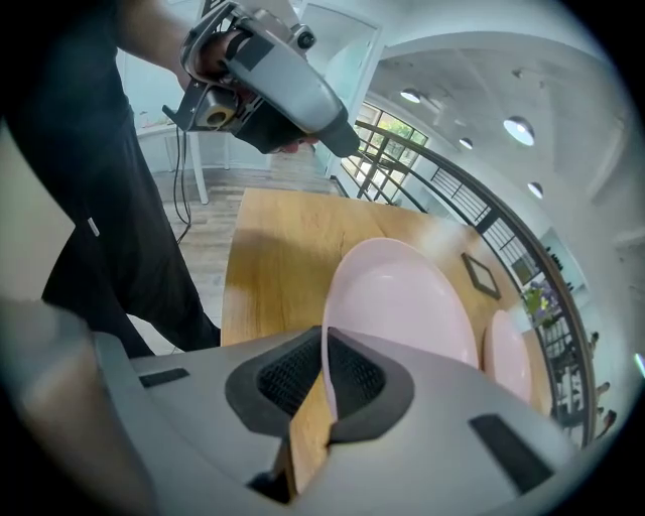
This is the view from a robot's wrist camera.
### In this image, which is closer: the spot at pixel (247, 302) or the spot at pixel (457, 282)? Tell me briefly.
Closer: the spot at pixel (247, 302)

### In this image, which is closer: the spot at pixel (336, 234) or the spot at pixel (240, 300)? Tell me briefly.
Closer: the spot at pixel (240, 300)

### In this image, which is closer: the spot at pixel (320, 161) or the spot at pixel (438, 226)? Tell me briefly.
Closer: the spot at pixel (438, 226)

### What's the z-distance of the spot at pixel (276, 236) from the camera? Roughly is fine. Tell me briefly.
Its depth is about 8 in.

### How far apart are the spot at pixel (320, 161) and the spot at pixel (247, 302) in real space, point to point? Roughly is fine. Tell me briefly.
Somewhere around 120 in.

